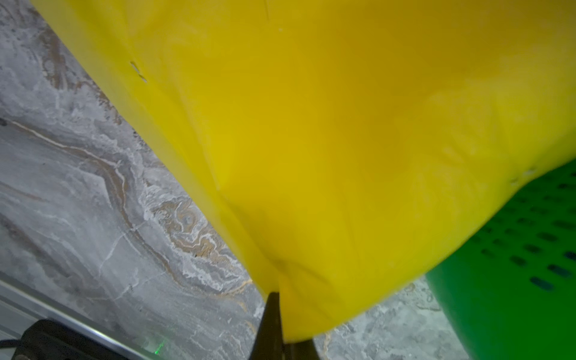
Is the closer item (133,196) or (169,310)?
(133,196)

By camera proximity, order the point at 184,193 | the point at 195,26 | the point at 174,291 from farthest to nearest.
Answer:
the point at 174,291, the point at 184,193, the point at 195,26

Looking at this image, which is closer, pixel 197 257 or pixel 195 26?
pixel 195 26

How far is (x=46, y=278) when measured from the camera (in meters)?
0.160

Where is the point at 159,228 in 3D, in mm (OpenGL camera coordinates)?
(-92, -32, -149)

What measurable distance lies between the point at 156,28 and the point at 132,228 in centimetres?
12.5

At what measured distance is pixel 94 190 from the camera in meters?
0.142

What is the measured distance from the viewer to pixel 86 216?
14.7cm

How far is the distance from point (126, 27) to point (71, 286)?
0.187m

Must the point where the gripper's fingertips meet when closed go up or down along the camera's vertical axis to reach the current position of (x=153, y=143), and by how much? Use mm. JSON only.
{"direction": "up", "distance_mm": 75}

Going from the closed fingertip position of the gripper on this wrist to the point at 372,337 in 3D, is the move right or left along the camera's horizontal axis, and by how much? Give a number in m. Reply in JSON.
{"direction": "right", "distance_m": 0.076}

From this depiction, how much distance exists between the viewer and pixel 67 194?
14.3cm

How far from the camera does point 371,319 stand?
168 mm

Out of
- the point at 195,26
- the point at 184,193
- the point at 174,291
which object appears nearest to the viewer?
the point at 195,26

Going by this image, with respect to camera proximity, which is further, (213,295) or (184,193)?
(213,295)

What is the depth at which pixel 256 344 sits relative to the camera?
0.063 m

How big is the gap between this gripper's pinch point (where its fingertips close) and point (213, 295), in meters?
0.095

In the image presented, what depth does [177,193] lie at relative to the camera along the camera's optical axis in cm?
14.3

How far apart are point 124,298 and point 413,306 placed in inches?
9.31

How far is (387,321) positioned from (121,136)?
24.1cm

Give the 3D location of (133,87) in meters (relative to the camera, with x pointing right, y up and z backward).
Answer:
(-0.092, 0.055, -0.123)

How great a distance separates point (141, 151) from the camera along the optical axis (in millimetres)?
136

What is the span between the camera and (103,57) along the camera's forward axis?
0.119 m

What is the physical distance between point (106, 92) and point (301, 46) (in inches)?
4.87

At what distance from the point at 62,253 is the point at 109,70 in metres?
0.136

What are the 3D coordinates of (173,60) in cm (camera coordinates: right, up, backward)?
(-6.4, 6.6, -11.7)

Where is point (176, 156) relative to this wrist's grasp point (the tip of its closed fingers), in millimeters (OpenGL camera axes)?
(-71, 67, -38)
